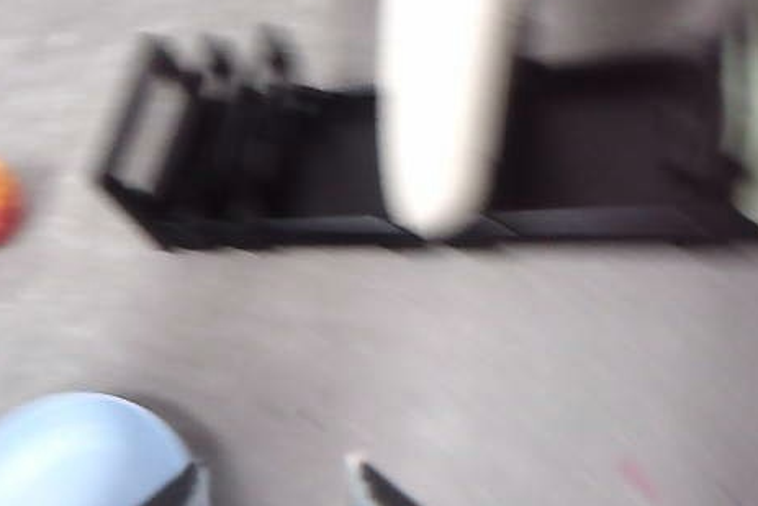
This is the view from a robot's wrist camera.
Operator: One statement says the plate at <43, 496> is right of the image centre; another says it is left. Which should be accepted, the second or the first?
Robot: The second.
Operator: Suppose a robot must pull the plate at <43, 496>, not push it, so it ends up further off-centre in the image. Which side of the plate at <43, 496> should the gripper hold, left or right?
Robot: Left.
